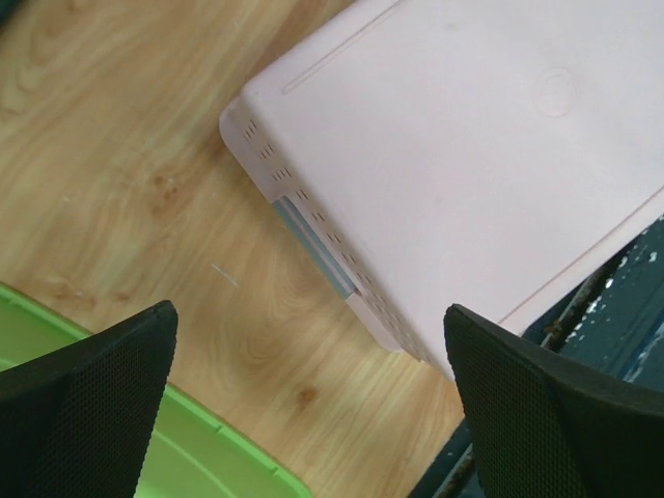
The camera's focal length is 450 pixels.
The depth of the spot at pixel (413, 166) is 22.1cm.
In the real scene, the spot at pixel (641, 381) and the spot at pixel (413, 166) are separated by 29.9cm, point to point.
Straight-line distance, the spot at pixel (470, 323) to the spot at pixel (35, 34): 28.5cm.
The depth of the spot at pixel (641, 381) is 37.1cm.
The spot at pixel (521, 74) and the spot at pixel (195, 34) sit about 18.8cm from each other.
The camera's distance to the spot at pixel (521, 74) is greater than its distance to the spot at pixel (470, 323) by 10.1cm.
